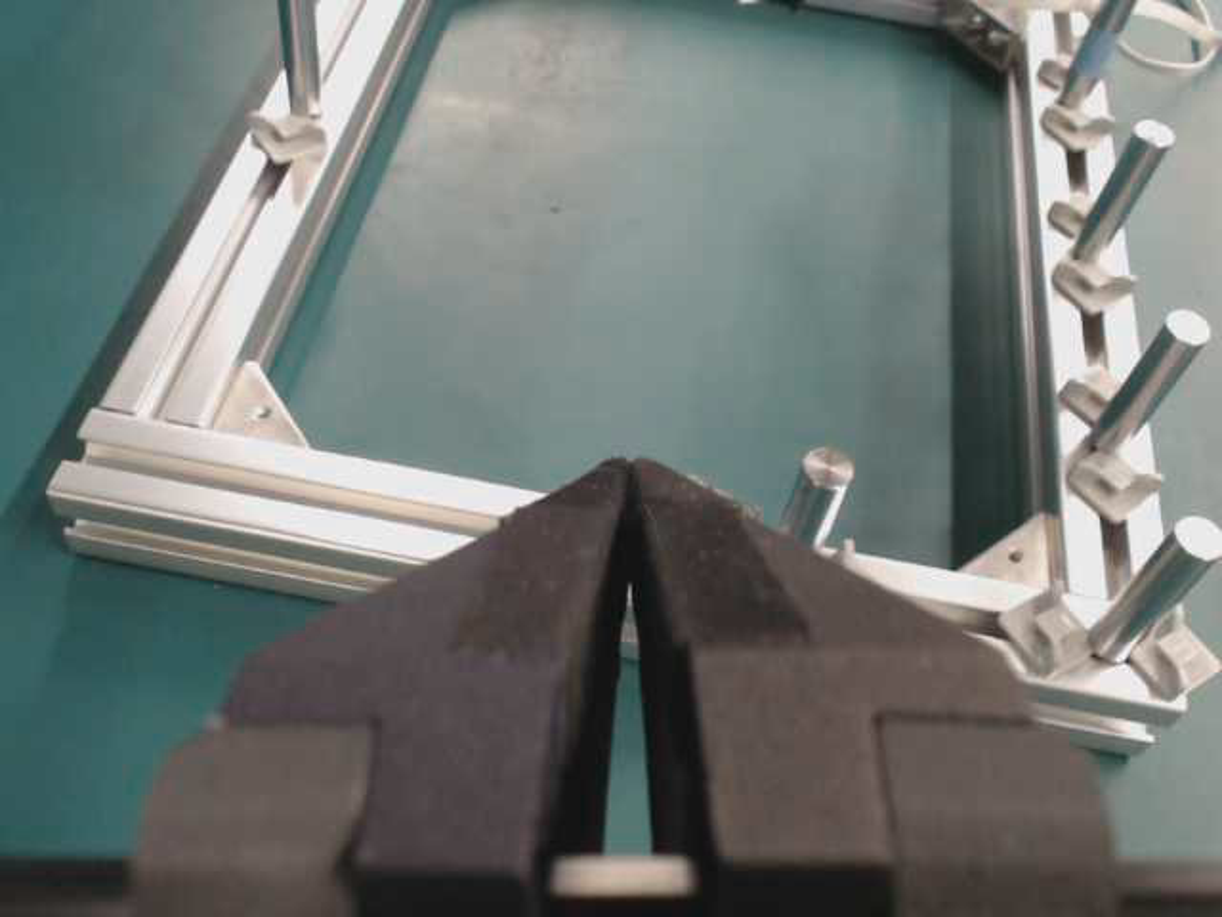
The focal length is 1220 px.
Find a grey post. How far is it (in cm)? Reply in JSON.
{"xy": [1190, 549], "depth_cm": 27.4}
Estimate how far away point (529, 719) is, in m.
0.073
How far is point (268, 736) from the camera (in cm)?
7.1
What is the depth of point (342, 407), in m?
0.378
